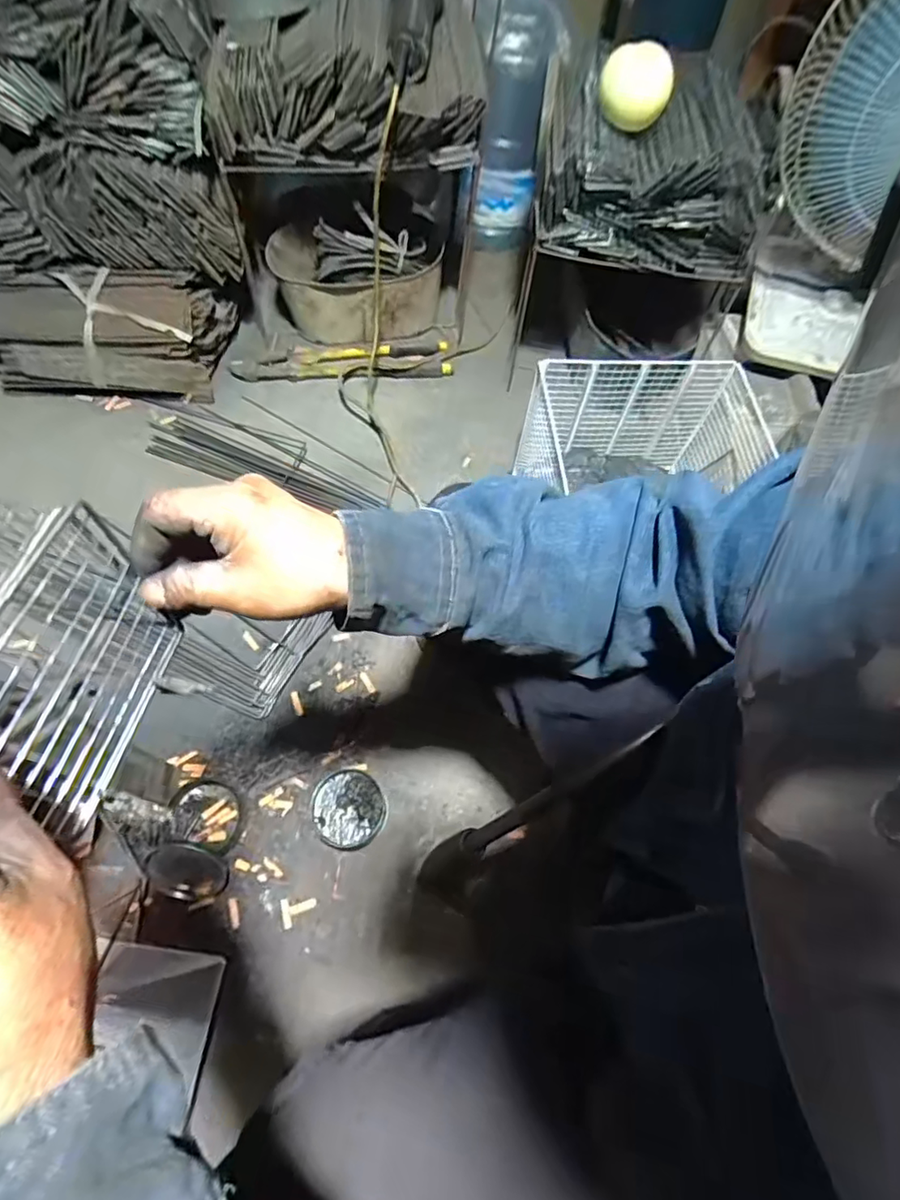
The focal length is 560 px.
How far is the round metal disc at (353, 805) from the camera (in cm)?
75.9
